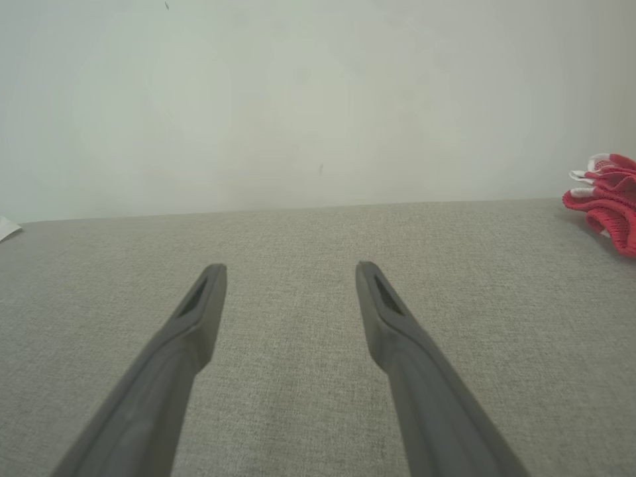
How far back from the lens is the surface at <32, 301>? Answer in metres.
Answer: Its depth is about 0.258 m.
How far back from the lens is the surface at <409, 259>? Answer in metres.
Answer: Its depth is about 0.256 m.
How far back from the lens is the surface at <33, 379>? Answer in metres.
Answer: Its depth is about 0.185 m.
